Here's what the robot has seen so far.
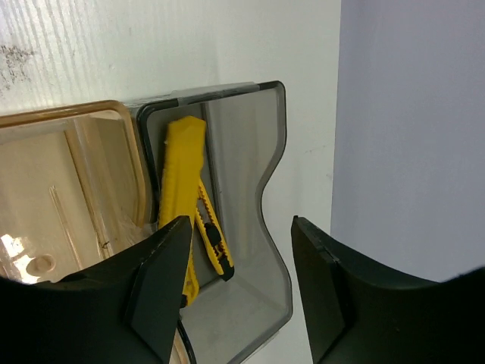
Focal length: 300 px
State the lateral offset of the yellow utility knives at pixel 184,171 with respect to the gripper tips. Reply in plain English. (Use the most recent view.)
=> Relative to the jaws, the side-to-side position of the yellow utility knives at pixel 184,171 is 24 mm to the left.
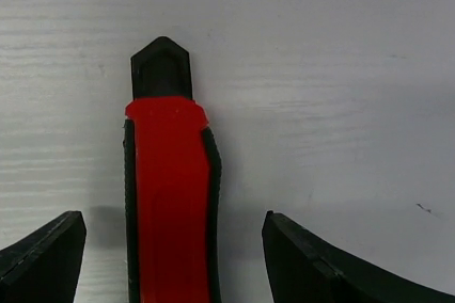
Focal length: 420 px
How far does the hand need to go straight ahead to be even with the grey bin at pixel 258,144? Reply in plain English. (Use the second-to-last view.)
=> The remaining forward travel before the fingers are even with the grey bin at pixel 258,144 is 95 mm.
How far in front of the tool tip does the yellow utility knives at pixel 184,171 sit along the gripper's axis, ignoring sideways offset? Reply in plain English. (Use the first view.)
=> The fingertips would come level with the yellow utility knives at pixel 184,171 after a forward move of 5 mm.
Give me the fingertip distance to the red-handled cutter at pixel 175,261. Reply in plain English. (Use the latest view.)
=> Straight-line range from the fingertips to the red-handled cutter at pixel 175,261: 22 mm.
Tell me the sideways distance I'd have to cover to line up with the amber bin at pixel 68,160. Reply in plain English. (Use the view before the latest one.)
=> Measured left/right from the fingertips, the amber bin at pixel 68,160 sits 87 mm to the left.
